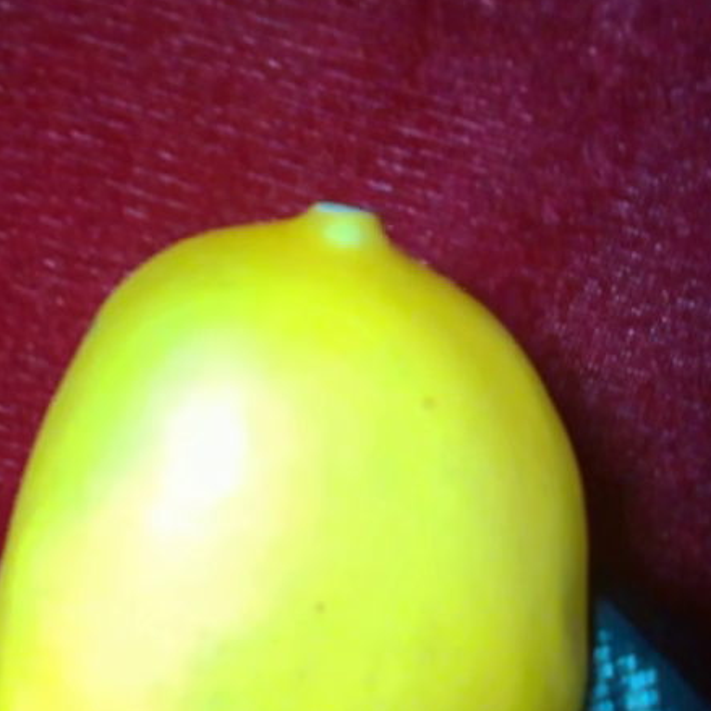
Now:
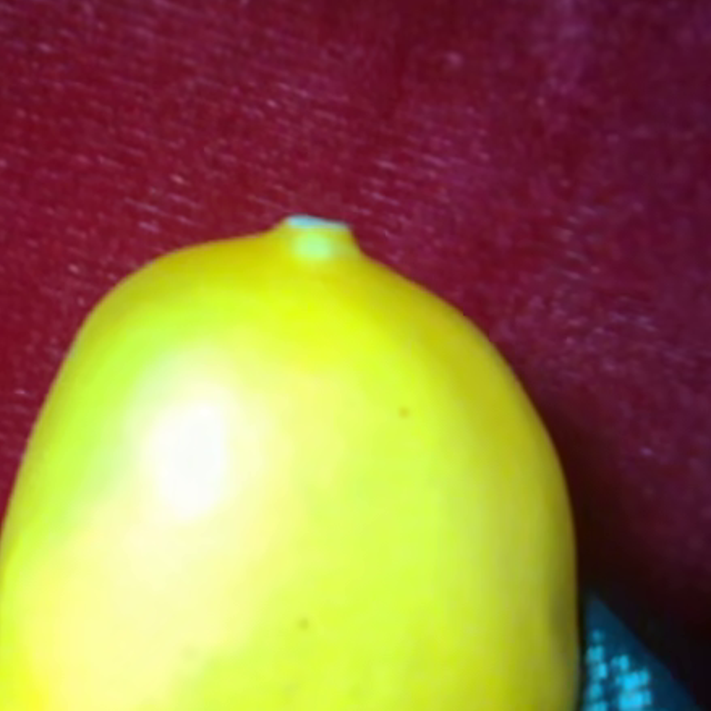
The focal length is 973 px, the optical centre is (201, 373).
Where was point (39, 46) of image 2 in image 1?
out of view
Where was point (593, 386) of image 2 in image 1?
[658, 384]
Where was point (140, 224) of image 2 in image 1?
[124, 209]
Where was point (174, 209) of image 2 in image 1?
[162, 191]
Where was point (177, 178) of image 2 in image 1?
[165, 155]
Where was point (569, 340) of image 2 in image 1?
[630, 332]
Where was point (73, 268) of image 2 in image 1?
[49, 262]
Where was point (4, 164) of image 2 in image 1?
out of view
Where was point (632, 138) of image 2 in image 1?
[701, 91]
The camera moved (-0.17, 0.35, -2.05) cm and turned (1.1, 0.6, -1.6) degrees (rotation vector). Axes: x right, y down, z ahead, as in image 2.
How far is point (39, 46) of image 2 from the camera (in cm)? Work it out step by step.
Match in image 1: out of view, so can't triangulate
Depth ≈ 14.7 cm
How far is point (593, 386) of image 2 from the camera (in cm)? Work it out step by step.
Match in image 1: (658, 384)
Lens distortion: small
Corrected for the turn = (658, 384) rotated by (-1.1, -0.6, 1.6) degrees = (645, 415)
Shift in x = 645 − 593 = 52 px
Pixels from centre = 645 − 201 = 444 px
Depth = (focal length × move right − pixels from centre × move ahead) / shift = (973 × (-0.17) − 444 × (-2.05)) / 52 = (-165.41 − (-910.2)) / 52 = 744.79 / 52 = 14.3 cm
